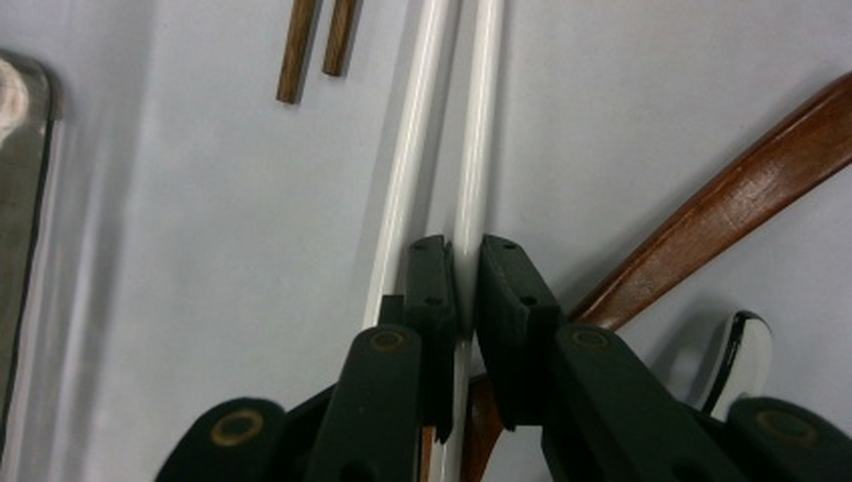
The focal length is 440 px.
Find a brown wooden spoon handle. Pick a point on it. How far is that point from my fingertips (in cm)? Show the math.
Where the fingertips would meet: pixel (465, 266), depth ~ 11.2 cm
Brown wooden spoon handle: pixel (802, 151), depth ~ 9.4 cm
Forward = object depth - fingertip depth = 9.4 - 11.2 = -1.8 cm
Right of the fingertips ~ 7.2 cm
Down from the fingertips ~ -2.6 cm
Total distance = sqrt(forward**2 + right**2 + down**2) = sqrt((-1.8)**2 + 7.2**2 + (-2.6)**2) = 7.9 cm
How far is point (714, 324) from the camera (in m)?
0.107
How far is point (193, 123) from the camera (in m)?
0.114
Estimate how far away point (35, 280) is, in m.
0.122
